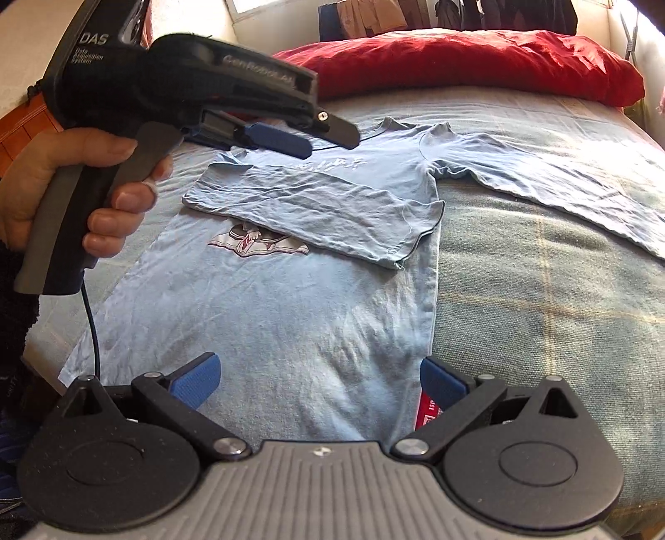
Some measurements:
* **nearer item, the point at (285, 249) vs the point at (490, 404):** The point at (490, 404).
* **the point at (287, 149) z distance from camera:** 20.4 cm.
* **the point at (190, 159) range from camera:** 67.8 cm.
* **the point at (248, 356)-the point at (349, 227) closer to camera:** The point at (248, 356).
